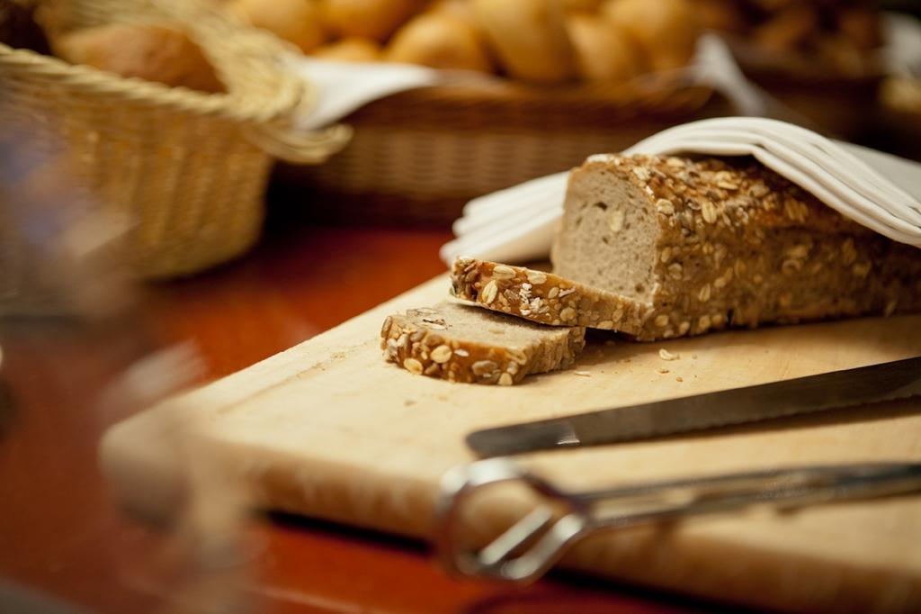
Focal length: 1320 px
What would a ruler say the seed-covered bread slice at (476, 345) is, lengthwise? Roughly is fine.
approx. 9 cm
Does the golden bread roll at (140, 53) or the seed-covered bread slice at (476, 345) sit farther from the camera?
the golden bread roll
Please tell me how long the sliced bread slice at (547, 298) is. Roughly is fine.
approx. 10 cm
